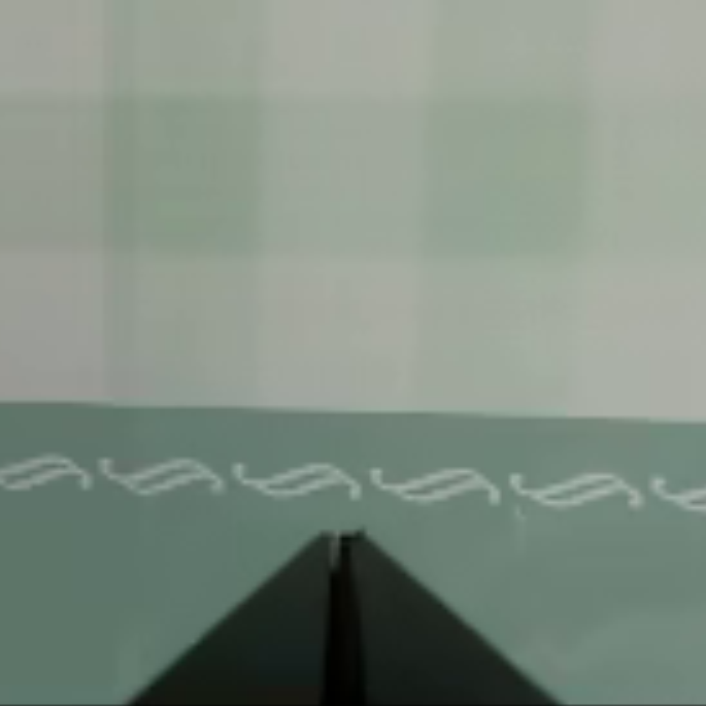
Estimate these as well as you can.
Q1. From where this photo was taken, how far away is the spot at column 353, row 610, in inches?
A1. 6.6 in

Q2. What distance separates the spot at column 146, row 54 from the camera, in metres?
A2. 0.313 m

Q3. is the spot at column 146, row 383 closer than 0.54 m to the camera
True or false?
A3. true

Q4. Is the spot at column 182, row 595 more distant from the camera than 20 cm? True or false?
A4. true

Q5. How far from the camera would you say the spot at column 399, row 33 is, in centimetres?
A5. 30.6 cm

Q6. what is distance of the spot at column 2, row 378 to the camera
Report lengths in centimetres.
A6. 32.8 cm

